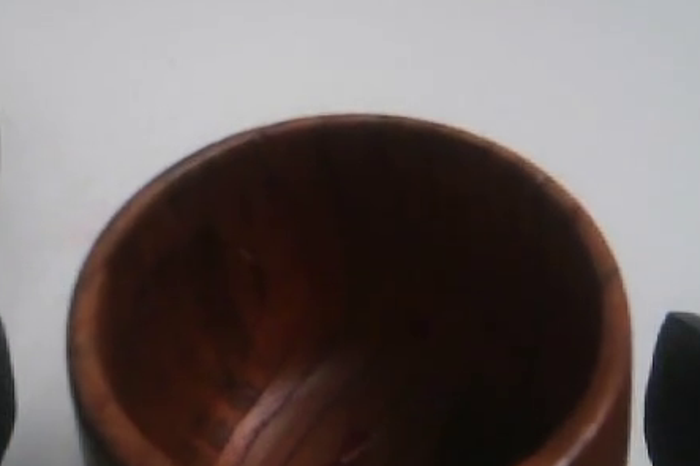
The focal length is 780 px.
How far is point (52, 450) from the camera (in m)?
0.168
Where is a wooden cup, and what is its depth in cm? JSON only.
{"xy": [353, 340], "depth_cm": 14.1}
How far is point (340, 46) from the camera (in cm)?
29.0
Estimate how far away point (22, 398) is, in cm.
17.9
